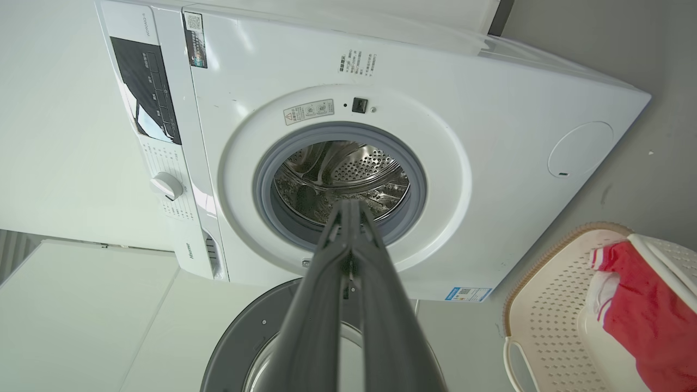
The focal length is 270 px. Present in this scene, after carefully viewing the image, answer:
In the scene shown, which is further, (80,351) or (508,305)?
(80,351)

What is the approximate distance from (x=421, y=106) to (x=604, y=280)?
1.296 ft

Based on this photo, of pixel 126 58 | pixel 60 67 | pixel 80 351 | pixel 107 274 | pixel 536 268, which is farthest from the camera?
pixel 107 274

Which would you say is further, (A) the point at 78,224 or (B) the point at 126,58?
(A) the point at 78,224

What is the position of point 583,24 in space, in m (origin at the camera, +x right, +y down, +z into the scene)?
(0.528, -0.378, 0.567)

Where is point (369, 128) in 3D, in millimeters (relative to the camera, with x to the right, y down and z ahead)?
(38, -108, 445)

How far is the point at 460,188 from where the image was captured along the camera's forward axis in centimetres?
52.0

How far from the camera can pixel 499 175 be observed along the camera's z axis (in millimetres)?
484

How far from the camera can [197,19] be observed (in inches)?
12.86

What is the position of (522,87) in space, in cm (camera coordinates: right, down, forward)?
(25.8, -15.6, 38.6)

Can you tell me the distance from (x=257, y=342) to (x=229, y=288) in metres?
1.032

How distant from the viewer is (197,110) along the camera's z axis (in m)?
0.404

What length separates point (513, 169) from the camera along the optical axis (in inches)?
18.78

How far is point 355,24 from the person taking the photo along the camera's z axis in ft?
1.316

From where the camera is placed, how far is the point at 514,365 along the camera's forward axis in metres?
0.470

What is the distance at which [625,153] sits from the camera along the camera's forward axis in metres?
0.462

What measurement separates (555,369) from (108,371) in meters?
1.611

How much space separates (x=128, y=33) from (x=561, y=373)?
2.786 feet

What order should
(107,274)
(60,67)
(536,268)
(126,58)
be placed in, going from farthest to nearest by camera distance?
(107,274)
(60,67)
(536,268)
(126,58)

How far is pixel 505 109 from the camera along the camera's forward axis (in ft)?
1.330

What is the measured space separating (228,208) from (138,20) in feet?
1.080

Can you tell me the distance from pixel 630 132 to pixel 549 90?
0.724ft

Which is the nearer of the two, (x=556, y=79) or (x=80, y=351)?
(x=556, y=79)
